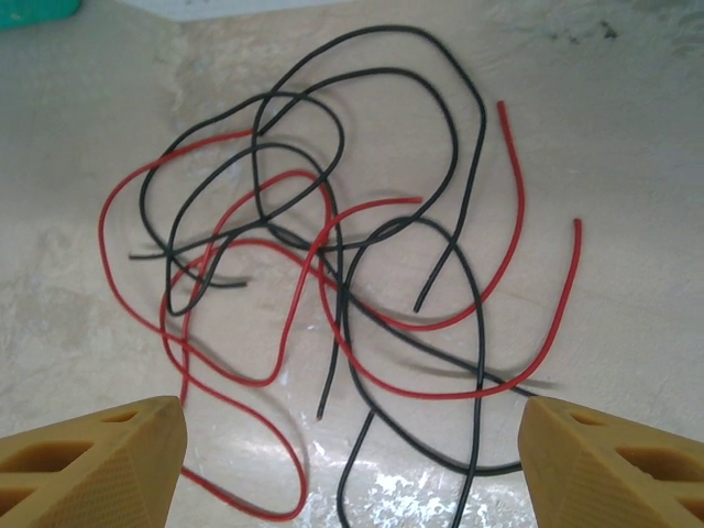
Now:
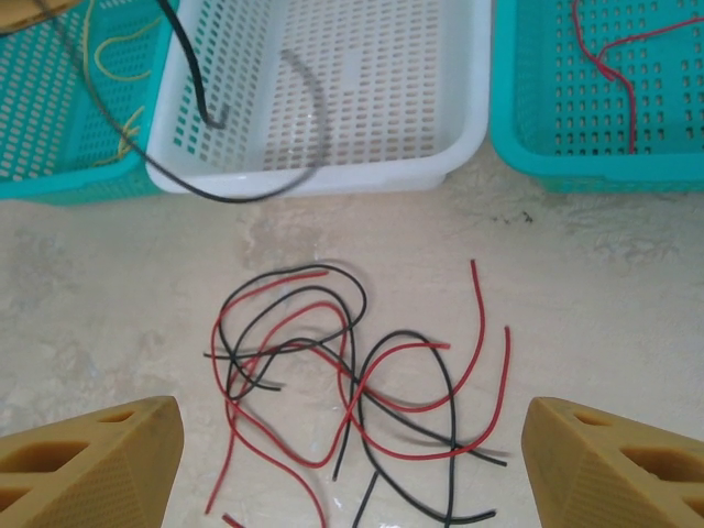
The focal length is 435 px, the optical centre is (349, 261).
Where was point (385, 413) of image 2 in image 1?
[385, 330]
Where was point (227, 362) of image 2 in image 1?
[161, 264]
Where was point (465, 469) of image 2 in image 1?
[496, 407]
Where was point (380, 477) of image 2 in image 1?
[376, 418]
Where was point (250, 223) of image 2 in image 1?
[174, 64]
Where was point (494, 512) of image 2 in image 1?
hidden
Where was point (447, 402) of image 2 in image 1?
[471, 315]
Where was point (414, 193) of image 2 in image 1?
[423, 0]
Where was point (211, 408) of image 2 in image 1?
[144, 329]
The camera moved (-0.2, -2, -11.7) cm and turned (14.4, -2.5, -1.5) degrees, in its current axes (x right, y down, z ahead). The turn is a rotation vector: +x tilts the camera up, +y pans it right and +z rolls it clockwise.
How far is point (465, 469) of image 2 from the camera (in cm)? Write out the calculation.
Same point in image 1: (496, 407)
Lens distortion: small
With the camera's turn undone = (496, 407) rotated by (-14.4, 2.5, 1.5) degrees = (533, 552)
Shift in y = 552 − 469 = 83 px
Pixels from centre = 552 − 261 = 291 px
Depth = (focal length × move down − pixels from centre × move ahead) / shift = (435 × (-2) − 291 × (-11.7)) / 83 = (-870 − (-3404.7)) / 83 = 2534.7 / 83 = 30.5 cm
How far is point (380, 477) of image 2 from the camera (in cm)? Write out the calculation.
Same point in image 1: (376, 418)
Lens distortion: small
With the camera's turn undone = (376, 418) rotated by (-14.4, 2.5, 1.5) degrees = (394, 559)
Shift in y = 559 − 477 = 82 px
Pixels from centre = 559 − 261 = 298 px
Depth = (focal length × move down − pixels from centre × move ahead) / shift = (435 × (-2) − 298 × (-11.7)) / 82 = (-870 − (-3486.6)) / 82 = 2616.6 / 82 = 31.9 cm
